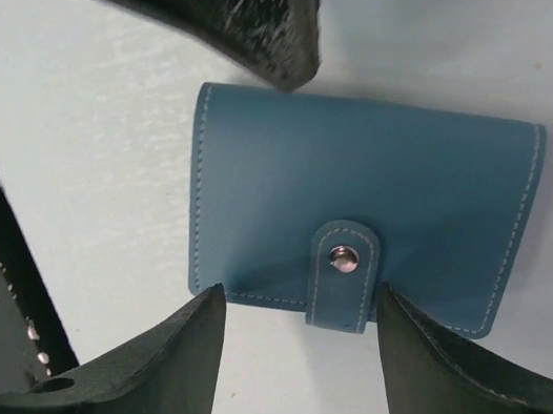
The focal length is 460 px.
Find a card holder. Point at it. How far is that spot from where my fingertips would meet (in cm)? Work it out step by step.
Where the fingertips would meet: at (299, 296), depth ≈ 14.9 cm
Card holder: at (354, 194), depth ≈ 13.9 cm
Forward = object depth - fingertip depth = 13.9 - 14.9 = -1.0 cm
Right of the fingertips ≈ 1.7 cm
Down from the fingertips ≈ -3.2 cm
Straight-line distance = √(forward² + right² + down²) = √((-1.0)² + 1.7² + (-3.2)²) = 3.8 cm
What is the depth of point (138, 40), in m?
0.154
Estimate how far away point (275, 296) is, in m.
0.154
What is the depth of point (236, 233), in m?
0.147
